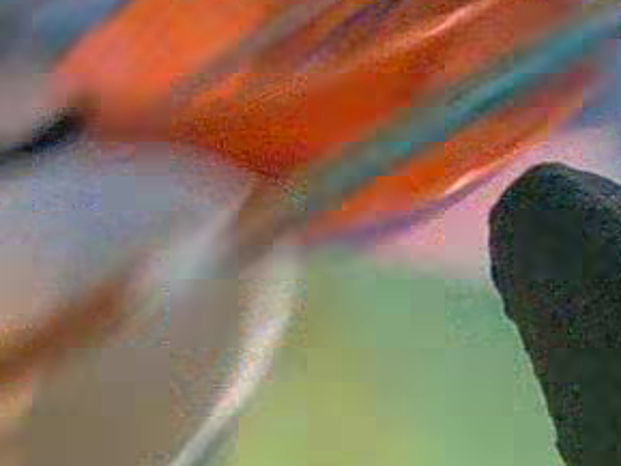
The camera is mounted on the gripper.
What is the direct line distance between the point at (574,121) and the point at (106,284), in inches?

About 8.3 inches.

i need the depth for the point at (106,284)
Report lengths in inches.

About 8.1 inches.

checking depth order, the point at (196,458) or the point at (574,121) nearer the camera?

The point at (196,458).

